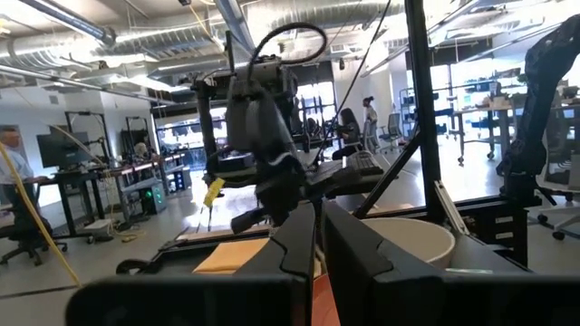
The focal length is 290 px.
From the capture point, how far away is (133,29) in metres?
3.74

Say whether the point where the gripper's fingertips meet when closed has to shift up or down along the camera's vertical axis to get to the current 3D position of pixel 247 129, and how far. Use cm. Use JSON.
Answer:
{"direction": "up", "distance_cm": 5.6}

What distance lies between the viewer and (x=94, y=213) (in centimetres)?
403.7

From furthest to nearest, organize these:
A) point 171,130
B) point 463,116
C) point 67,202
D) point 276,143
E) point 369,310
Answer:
point 171,130, point 463,116, point 67,202, point 276,143, point 369,310

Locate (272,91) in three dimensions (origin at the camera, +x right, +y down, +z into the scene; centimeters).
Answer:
(-2.5, -9.3, 36.7)

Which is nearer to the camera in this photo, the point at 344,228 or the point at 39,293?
the point at 344,228

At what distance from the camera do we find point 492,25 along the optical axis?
172.76 inches

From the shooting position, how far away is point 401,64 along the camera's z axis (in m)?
4.71

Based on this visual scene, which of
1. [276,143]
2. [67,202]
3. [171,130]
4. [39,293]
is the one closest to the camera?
[276,143]

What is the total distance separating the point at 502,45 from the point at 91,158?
6.18m

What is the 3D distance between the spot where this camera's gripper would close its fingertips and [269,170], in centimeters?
22.3

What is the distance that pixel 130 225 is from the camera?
4156mm

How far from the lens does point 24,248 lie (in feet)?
11.17

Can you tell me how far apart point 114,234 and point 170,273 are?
12.605 ft

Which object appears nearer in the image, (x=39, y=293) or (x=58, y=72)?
(x=39, y=293)

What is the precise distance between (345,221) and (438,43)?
5391 millimetres

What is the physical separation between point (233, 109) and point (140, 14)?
14.220ft

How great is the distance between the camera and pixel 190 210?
14.818ft

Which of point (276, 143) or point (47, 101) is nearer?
point (276, 143)

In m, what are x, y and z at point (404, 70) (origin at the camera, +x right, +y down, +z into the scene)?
(1.809, -1.543, 4.708)

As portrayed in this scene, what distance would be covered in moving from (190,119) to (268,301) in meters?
5.42

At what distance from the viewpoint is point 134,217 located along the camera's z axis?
4.43 m

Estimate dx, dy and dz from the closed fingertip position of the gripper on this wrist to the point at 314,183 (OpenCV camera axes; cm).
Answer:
(1.8, 0.3, 26.3)

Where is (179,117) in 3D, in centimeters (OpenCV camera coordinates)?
(-195.6, -84.7, 509.5)

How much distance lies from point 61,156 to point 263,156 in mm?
4441

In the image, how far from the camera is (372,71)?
4676 millimetres

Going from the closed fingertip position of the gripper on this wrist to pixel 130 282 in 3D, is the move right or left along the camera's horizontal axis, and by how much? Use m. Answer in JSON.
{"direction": "left", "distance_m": 0.030}
